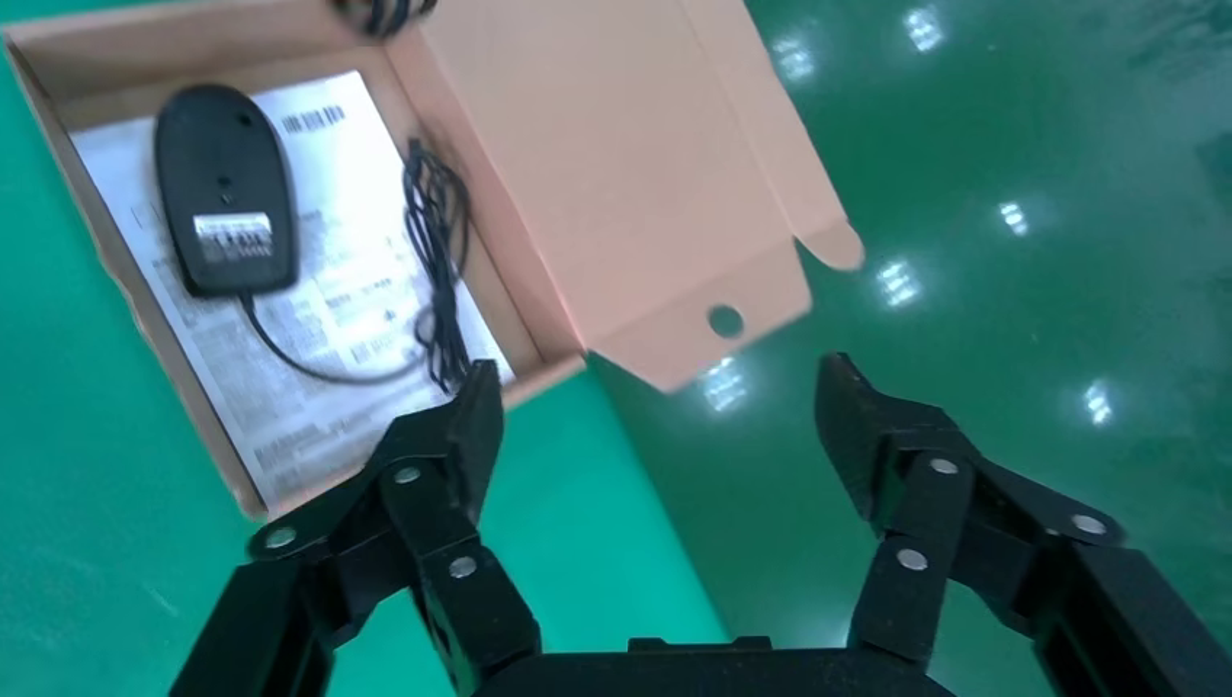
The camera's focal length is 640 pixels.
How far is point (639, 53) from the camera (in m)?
0.428
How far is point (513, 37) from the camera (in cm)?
38.6
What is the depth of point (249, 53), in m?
0.339
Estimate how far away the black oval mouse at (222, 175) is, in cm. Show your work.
True size ≈ 11.0 cm
Endpoints: (204, 84), (246, 295)
Size in pixels = sqrt((246 - 204)^2 + (295 - 84)^2) = 215 px
Depth = focal length * true size / size in pixels = 640 * 11.0 / 215 = 32.7 cm
